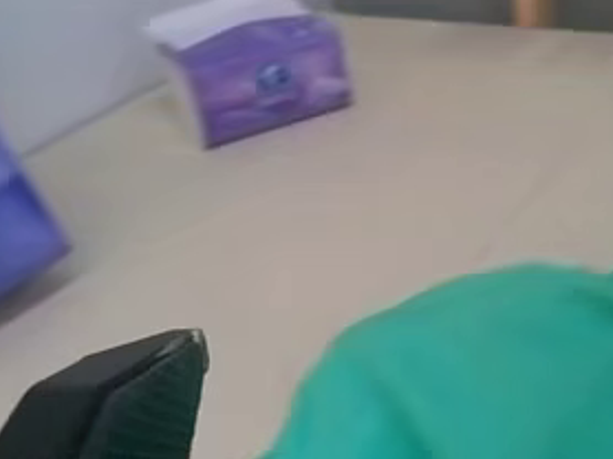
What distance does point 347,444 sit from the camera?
0.307m

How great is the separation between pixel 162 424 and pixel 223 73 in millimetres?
574

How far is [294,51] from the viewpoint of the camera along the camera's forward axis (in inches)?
25.99

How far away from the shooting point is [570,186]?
1.666ft

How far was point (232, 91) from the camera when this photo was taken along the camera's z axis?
0.652 m

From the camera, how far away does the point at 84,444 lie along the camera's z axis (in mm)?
74

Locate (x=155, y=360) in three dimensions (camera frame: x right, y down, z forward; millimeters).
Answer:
(-15, 14, 92)

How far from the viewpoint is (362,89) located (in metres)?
0.714

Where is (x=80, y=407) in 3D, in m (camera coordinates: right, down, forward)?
(-0.020, 0.016, 0.079)

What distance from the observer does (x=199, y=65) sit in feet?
2.123

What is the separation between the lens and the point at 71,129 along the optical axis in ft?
2.386

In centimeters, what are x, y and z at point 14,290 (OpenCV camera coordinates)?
(-16.7, 3.6, 52.8)

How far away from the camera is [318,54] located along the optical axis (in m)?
0.664
